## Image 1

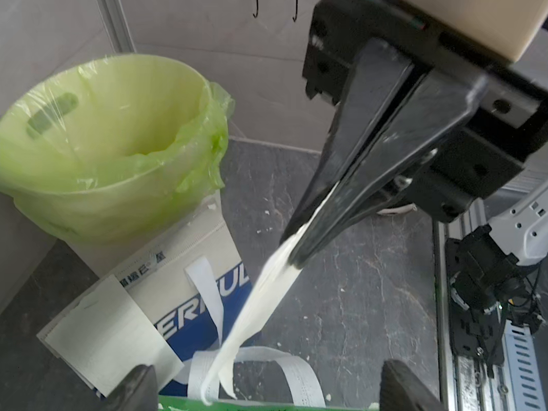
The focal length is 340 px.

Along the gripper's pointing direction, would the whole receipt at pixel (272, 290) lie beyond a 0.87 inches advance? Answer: Yes.
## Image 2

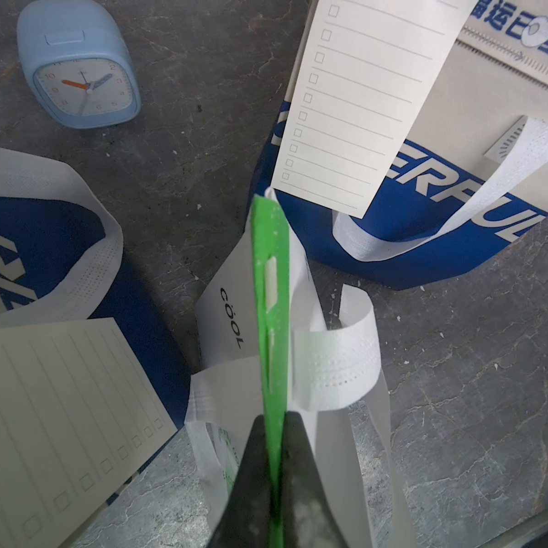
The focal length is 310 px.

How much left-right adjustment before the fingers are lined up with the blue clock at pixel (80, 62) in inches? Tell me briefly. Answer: About 7.1 inches left, I think.
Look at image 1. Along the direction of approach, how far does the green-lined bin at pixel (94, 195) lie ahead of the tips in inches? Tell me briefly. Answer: 9.7 inches forward.
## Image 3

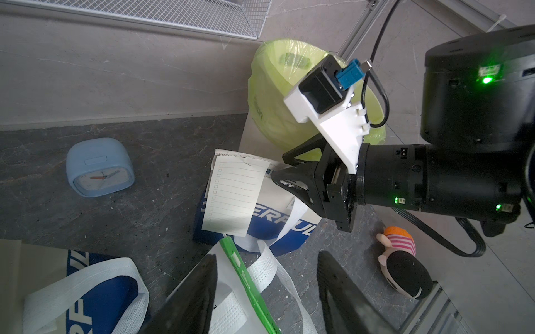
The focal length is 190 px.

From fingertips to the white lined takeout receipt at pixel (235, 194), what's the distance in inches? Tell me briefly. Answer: Roughly 7.2 inches.
